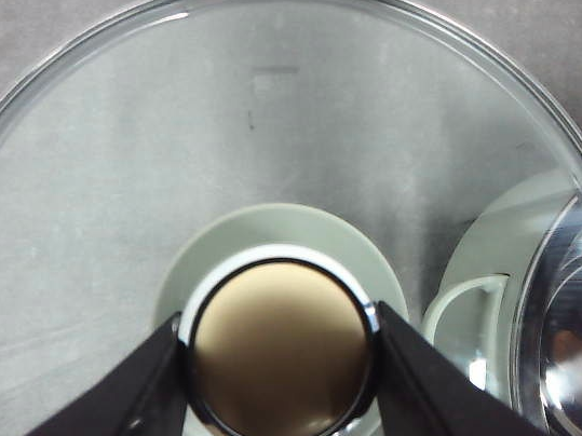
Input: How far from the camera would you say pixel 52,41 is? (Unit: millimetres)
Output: 396 mm
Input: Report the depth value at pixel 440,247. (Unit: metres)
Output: 0.371 m
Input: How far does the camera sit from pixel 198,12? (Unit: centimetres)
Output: 17.5 cm
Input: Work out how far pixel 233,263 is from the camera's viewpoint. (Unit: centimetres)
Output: 10.4 cm
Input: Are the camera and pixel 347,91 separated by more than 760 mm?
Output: no
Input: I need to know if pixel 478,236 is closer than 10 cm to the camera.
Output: no
